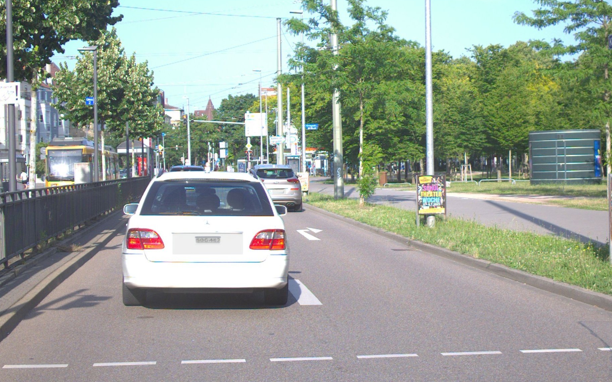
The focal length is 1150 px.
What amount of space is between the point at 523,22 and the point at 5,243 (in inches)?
958

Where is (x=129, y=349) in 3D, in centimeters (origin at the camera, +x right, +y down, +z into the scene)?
(-149, 134, 970)

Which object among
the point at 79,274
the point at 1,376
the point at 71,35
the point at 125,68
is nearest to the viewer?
the point at 1,376

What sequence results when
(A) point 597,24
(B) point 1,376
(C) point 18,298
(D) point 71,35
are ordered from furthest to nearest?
(A) point 597,24 → (D) point 71,35 → (C) point 18,298 → (B) point 1,376

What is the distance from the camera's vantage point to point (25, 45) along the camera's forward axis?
1920 cm

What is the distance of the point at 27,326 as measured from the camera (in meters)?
11.0

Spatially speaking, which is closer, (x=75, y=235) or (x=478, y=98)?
(x=75, y=235)

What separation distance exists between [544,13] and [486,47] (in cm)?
4672

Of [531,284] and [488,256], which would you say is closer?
[531,284]

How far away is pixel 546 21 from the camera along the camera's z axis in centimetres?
3435

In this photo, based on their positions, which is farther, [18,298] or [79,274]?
[79,274]

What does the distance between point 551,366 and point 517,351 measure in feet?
2.80

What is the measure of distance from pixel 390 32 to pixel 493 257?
1921 centimetres

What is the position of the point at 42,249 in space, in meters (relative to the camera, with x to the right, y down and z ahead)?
(-3.99, 0.88, 17.38)

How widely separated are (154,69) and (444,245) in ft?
68.6

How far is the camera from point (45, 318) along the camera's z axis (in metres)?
11.5

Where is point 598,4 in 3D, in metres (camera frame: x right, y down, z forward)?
(8.06, -5.11, 31.49)

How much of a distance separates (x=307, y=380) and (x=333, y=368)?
578 millimetres

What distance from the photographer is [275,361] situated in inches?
357

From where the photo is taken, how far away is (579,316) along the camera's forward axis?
38.2 feet

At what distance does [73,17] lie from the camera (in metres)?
19.7

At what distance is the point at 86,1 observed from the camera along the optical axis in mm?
19767

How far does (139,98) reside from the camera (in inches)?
1562
